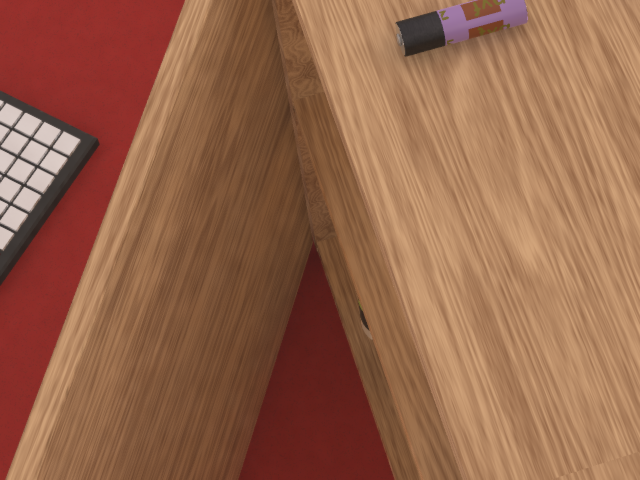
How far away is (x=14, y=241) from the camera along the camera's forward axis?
4.299 feet

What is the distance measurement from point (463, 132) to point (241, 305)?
31.6 centimetres

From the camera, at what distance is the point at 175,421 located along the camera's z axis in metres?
1.001

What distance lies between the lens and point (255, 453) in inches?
48.61

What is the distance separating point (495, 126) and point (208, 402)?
33.2cm

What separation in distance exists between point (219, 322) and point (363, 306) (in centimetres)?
9.4

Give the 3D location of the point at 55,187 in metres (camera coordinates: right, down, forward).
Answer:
(-0.210, -0.042, 1.329)

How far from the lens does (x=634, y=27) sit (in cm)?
85.1

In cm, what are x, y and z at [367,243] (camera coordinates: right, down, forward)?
(3.0, 0.2, 104.5)

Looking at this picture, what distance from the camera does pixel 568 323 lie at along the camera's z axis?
78.3 cm

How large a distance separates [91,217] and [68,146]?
6.1cm

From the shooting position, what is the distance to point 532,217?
80.8 cm

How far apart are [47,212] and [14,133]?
75 millimetres

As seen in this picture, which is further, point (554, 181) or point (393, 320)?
point (393, 320)

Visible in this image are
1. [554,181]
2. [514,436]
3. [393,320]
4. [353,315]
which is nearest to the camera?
[514,436]

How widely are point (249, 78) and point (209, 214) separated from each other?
3.41 inches

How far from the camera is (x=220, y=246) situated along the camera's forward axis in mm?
1013

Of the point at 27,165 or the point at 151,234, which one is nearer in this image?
the point at 151,234

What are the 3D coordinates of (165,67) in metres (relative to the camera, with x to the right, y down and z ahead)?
(-0.080, -0.089, 0.860)

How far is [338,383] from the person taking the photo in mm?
1254

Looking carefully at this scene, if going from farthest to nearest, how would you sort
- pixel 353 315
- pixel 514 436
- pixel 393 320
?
pixel 353 315
pixel 393 320
pixel 514 436

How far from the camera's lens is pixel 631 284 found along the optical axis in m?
0.789
